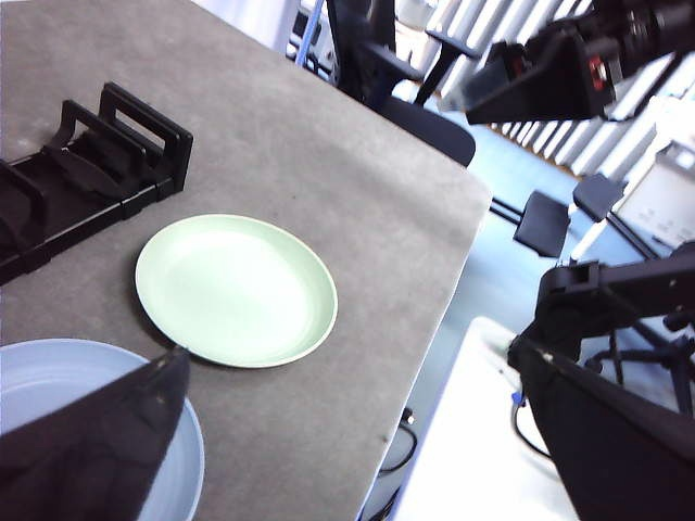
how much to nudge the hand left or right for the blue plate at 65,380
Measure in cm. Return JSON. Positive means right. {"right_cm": -22.3}
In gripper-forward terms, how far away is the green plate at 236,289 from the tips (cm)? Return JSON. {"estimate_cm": 35.8}
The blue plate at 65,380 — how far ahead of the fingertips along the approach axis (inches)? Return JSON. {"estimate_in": 8.3}
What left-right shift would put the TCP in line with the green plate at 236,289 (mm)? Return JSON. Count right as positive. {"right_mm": -125}
